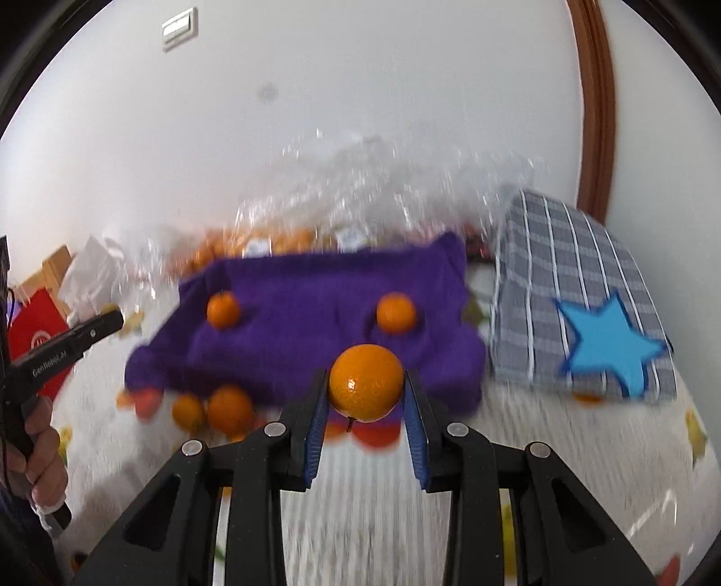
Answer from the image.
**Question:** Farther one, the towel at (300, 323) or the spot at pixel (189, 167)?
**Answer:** The spot at pixel (189, 167).

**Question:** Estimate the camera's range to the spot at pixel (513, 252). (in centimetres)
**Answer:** 29.2 cm.

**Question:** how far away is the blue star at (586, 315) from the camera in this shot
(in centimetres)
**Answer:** 23.6 cm.

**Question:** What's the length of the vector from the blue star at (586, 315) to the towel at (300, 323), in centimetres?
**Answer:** 32.3 cm.

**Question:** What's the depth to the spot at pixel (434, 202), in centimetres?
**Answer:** 35.5 cm.

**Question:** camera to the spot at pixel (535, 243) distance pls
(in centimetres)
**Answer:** 30.6 cm.

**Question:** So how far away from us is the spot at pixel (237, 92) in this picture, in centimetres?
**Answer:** 35.4 cm.

